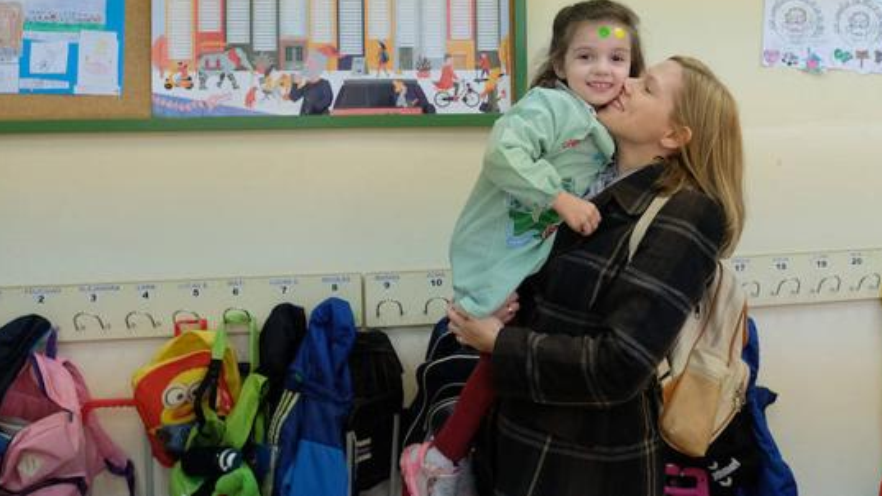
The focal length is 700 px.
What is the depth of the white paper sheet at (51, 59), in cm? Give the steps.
Endpoints: (28, 57), (68, 57)
Real span ≈ 10.0 cm
Span in pixels = 68 − 28 = 40 px
Distance from the camera = focal length × real span / span in pixels = 700 × 10.0 / 40 = 175.0 cm
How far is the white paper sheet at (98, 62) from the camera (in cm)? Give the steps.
Endpoints: (97, 30), (97, 95)
Real span ≈ 16.3 cm
Span in pixels = 95 − 30 = 65 px
Distance from the camera = focal length × real span / span in pixels = 700 × 16.3 / 65 = 175.5 cm
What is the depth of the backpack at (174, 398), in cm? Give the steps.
Endpoints: (144, 431), (231, 349)
Real span ≈ 29.5 cm
Span in pixels = √((231 − 144)² + (431 − 349)²) = 120 px
Distance from the camera = focal length × real span / span in pixels = 700 × 29.5 / 120 = 172.1 cm
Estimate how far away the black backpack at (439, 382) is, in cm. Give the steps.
Endpoints: (449, 328), (402, 448)
Real span ≈ 31.2 cm
Span in pixels = √((449 − 402)² + (448 − 328)²) = 129 px
Distance from the camera = focal length × real span / span in pixels = 700 × 31.2 / 129 = 169.3 cm
